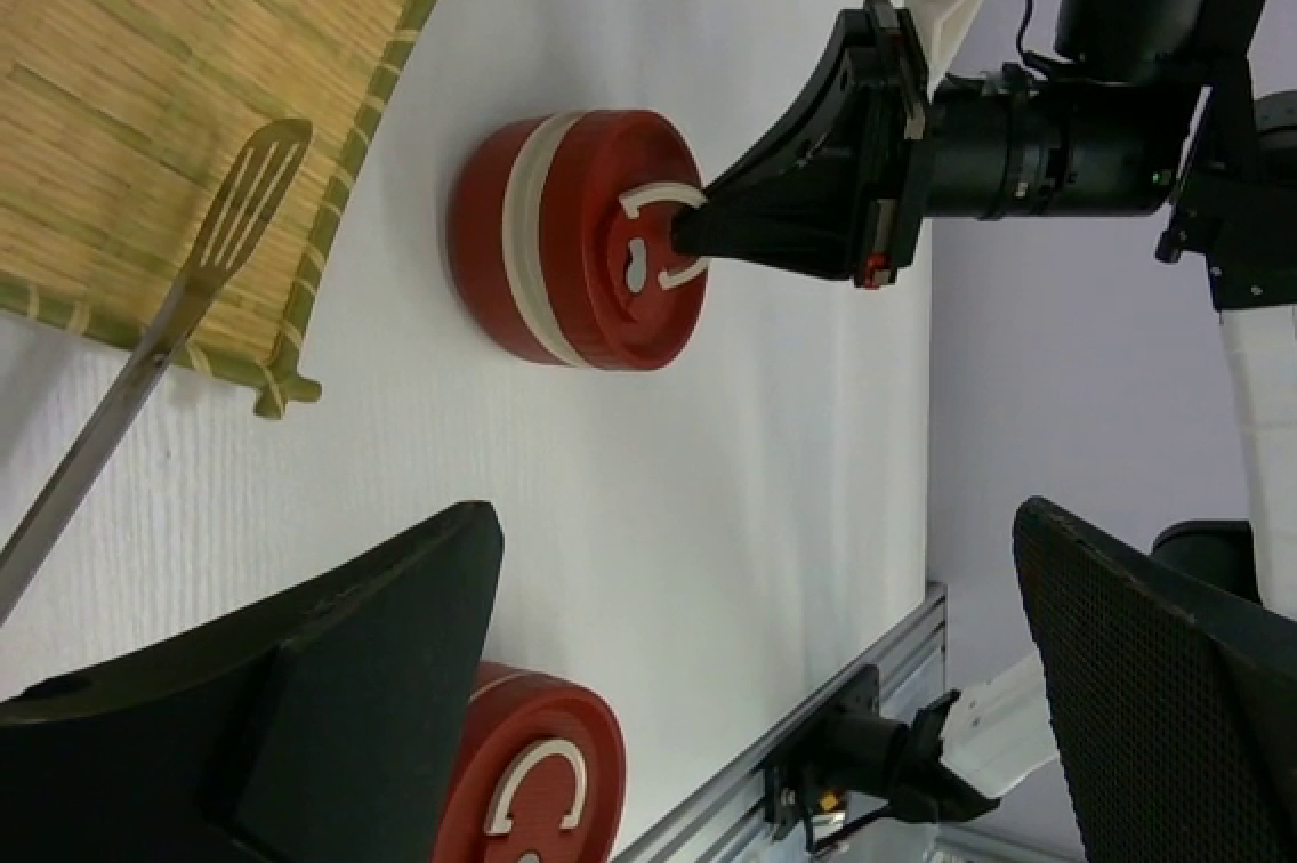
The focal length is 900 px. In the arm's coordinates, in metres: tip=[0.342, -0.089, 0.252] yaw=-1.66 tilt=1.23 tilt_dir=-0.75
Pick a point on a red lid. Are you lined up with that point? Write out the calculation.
Red lid: pixel (535, 802)
Where the gripper would land if lowered vertically: (92, 459)
Offset right in the image ~ 0.137 m
Offset up in the image ~ -0.151 m
Image right, in the arm's axes = (cos(yaw), sin(yaw)) = (cos(-1.66), sin(-1.66)) = (-0.089, -0.996)
Image up, in the arm's axes = (-sin(yaw), cos(yaw)) = (0.996, -0.089)
Move = offset right * image right + offset up * image up = 0.137 * (-0.089, -0.996) + (-0.151) * (0.996, -0.089) = (-0.163, -0.123) m
New position = tip + move = (0.342, -0.089) + (-0.163, -0.123) = (0.179, -0.212) m
Distance to move = sqrt((-0.163)**2 + (-0.123)**2) = 0.204 m
Lined up (within 0.02 m)? 0.204 >= 0.02, so no
